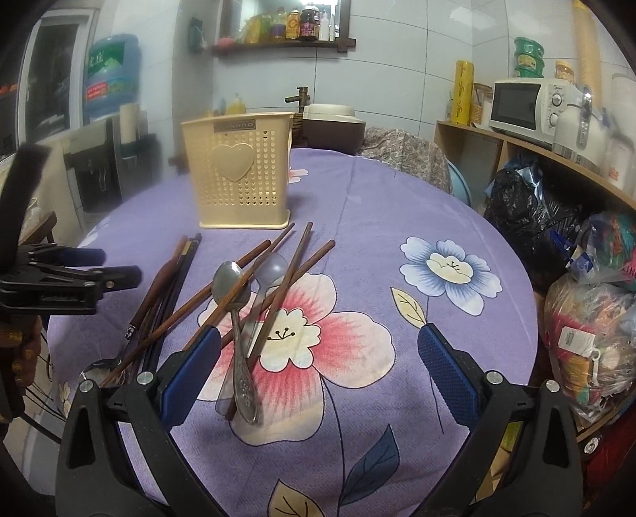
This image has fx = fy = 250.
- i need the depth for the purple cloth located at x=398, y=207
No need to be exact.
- 41 centimetres
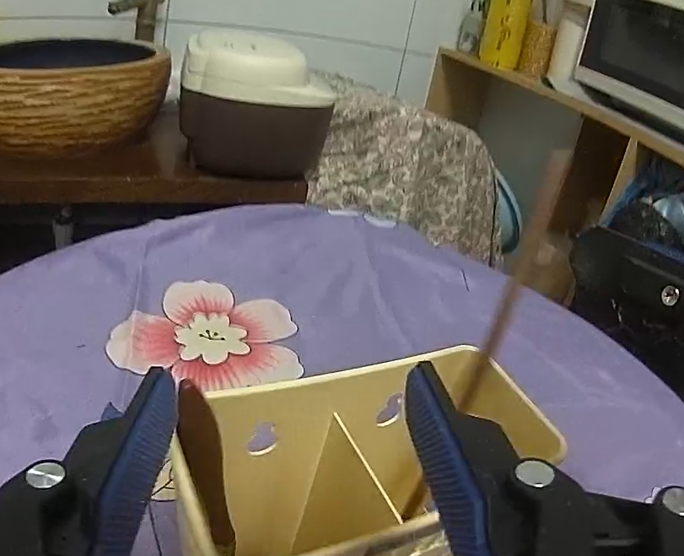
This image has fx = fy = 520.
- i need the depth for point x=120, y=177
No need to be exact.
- 66 centimetres
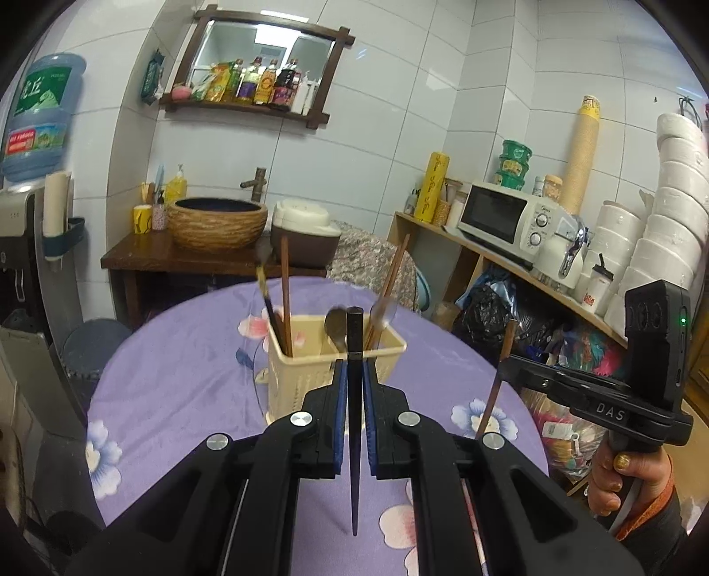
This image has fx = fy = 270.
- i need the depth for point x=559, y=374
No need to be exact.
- 14 centimetres
